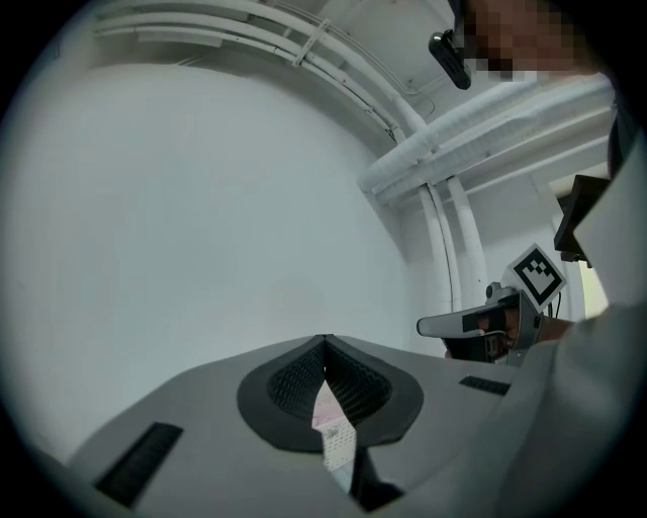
Q1. Guess how far point (361, 312) is from the lens. (Unit: cm)
A1. 74.5

Q2. In terms of distance to the camera, which is greater: point (439, 212) or point (246, 152)?
A2. point (439, 212)

Q3. How far back from the lens is point (221, 341)? (Unit: cm)
A3. 38.1

Q4. Of point (315, 144) and point (283, 187), which one is farther from the camera?
A4. point (315, 144)

Q5. Is point (301, 196) at less than 40 centimetres from the camera? Write 1 for yes and 0 for no.
A5. 0

Q6. Now find how far point (301, 196) is from point (246, 152). (Unit: cm)
A6. 33.5

